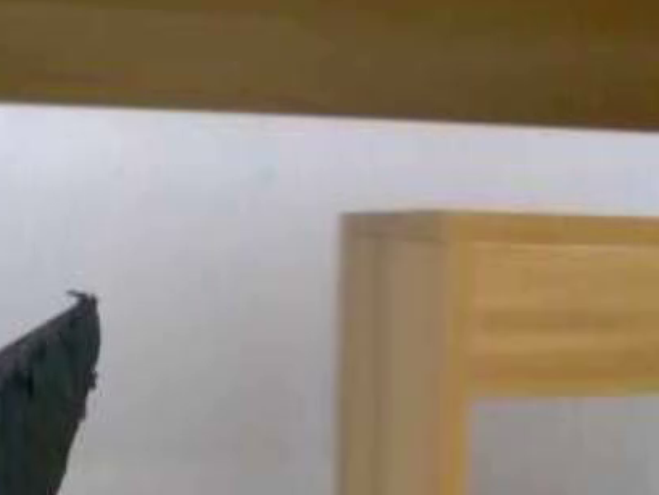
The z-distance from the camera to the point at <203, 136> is ninety-seven centimetres.
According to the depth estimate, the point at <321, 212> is ninety-nine centimetres from the camera.
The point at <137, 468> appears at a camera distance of ninety-six centimetres.
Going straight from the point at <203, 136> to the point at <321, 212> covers sixteen centimetres.
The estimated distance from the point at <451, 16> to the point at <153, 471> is fifty-five centimetres.
